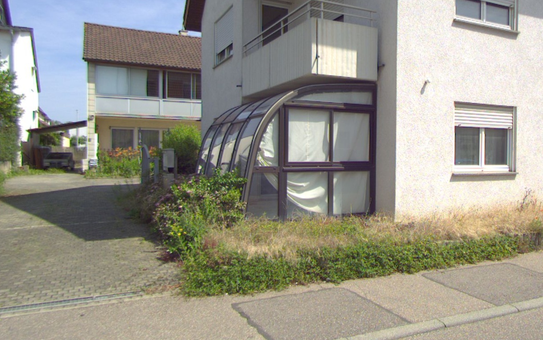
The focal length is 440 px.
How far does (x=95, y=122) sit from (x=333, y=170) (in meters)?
20.7

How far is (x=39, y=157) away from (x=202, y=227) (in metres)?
23.6

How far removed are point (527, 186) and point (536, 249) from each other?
2.29 m

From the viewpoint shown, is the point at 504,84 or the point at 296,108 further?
the point at 504,84

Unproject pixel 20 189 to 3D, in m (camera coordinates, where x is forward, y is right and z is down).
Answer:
(13.48, -7.01, 0.51)

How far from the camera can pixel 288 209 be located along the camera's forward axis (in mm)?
8555

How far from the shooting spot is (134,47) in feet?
81.7

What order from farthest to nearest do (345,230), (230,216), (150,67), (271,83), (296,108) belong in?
(150,67) > (271,83) > (296,108) > (230,216) > (345,230)

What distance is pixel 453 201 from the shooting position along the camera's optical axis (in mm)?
7724

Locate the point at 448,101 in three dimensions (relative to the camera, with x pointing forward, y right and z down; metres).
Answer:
(7.59, 3.20, -1.19)

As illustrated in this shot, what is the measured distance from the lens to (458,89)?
7.67 metres

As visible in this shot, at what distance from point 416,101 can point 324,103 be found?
1.60 m

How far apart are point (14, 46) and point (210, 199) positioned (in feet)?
72.2

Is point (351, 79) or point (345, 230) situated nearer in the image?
point (345, 230)

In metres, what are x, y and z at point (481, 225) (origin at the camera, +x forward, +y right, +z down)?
(6.59, 3.30, 0.85)

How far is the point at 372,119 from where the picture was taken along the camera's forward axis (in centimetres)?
758

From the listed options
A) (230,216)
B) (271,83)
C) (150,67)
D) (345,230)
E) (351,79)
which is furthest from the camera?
(150,67)

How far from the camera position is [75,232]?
7.46 metres

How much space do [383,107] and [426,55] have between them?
118 centimetres

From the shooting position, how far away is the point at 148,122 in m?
26.3

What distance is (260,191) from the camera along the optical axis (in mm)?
10984

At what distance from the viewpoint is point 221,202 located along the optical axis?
675 cm

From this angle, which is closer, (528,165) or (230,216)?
(230,216)
